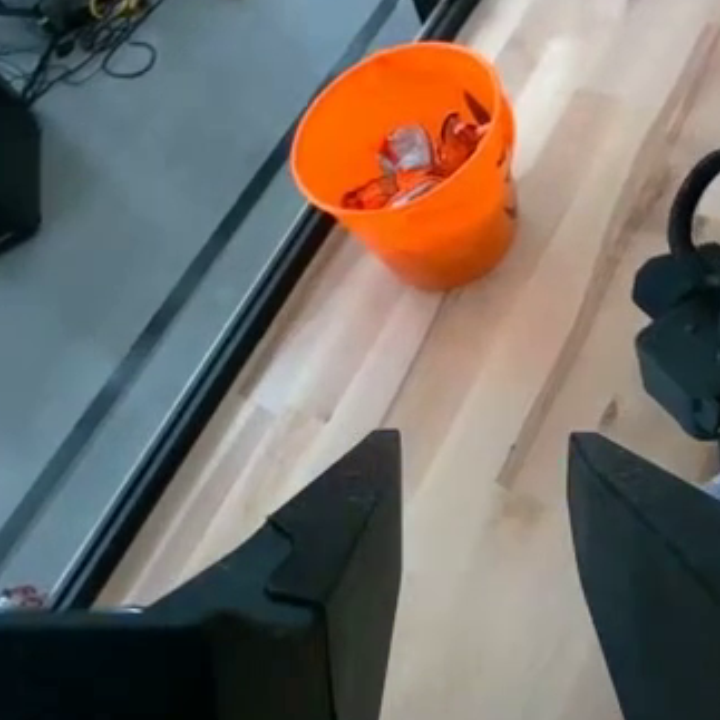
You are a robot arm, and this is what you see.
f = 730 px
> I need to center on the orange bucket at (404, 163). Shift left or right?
Left.
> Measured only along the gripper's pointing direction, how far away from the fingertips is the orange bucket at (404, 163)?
42.1 centimeters.
